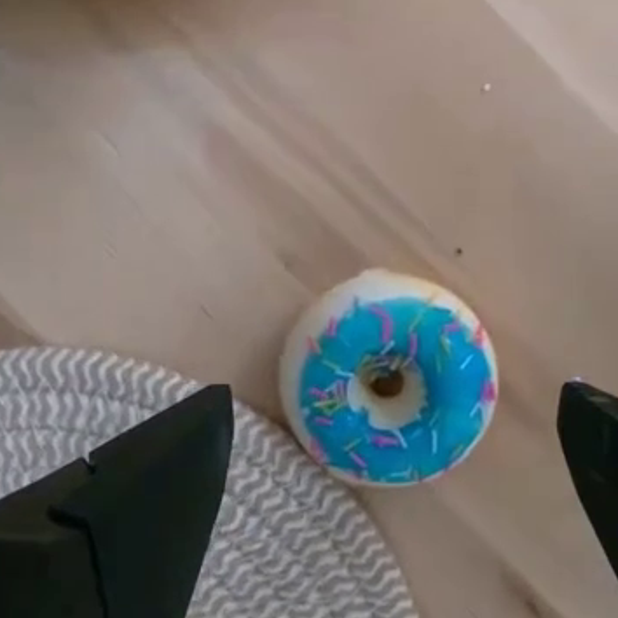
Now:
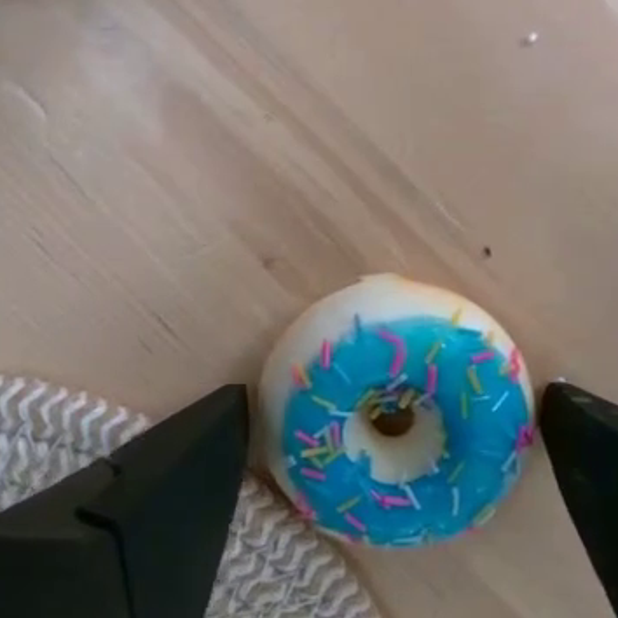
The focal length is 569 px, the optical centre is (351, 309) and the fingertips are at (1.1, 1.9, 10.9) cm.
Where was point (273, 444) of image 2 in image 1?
[291, 399]
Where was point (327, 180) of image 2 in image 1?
[333, 198]
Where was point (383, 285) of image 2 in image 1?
[376, 277]
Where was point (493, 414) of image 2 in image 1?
[461, 371]
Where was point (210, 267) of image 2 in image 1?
[242, 266]
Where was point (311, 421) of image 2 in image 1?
[322, 379]
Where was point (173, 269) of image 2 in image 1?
[214, 267]
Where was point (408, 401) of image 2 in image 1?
[397, 364]
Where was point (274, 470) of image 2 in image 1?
[293, 420]
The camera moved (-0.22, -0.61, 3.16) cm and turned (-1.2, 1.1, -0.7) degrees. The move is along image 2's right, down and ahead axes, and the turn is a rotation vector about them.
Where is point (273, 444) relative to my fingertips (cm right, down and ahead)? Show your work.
Same point in image 1: (291, 399)
Lens distortion: small
Corrected for the turn = (291, 399) rotated by (1.2, -1.1, 0.7) degrees = (279, 386)
Disparity in y = 386 - 444 = -58 px
Pixels from centre = 386 - 309 = 77 px
Depth = (focal length * move down - pixels from centre * move ahead) / disparity = (569 * (-0.61) - 77 * 3.16) / (-58) = (-347.09 - 243.32) / (-58) = -590.41 / (-58) = 10.2 cm
Right of the camera = (x - centre x) * depth / focal length = (273 - 351) * 10.2 / 569 = -1.4 cm
Down from the camera = (y - centre y) * depth / focal length = (444 - 309) * 10.2 / 569 = 2.4 cm
From the fingertips = (right, down, depth) - fingertips = (-1.4, 2.4, 10.2) - (1.1, 1.9, 10.9) = (-2.5, 0.5, -0.7) cm
Would closing now pinch that exact spot? maybe
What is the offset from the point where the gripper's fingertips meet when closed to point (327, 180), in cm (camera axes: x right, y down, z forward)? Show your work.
Same point in image 1: (333, 198)
Lens distortion: small
Corrected for the turn = (333, 198) rotated by (1.2, -1.1, 0.7) degrees = (323, 185)
Disparity in y = 185 - 180 = 5 px, too small to triangulate
Depth: about 10.7 cm
Right of the camera = (x - centre x) * depth / focal length = (327 - 351) * 10.7 / 569 = -0.5 cm
Down from the camera = (y - centre y) * depth / focal length = (180 - 309) * 10.7 / 569 = -2.4 cm
From the fingertips = (right, down, depth) - fingertips = (-0.5, -2.4, 10.7) - (1.1, 1.9, 10.9) = (-1.6, -4.3, -0.2) cm
Would closing now pinch that exact spot? no
